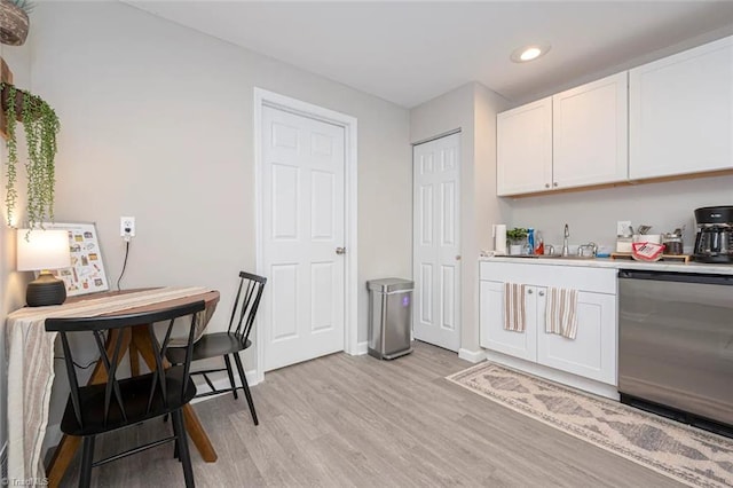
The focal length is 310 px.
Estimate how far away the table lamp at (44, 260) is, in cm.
143.0
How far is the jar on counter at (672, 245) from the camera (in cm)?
224.4
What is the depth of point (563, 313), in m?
2.357
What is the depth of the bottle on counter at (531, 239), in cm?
303.9
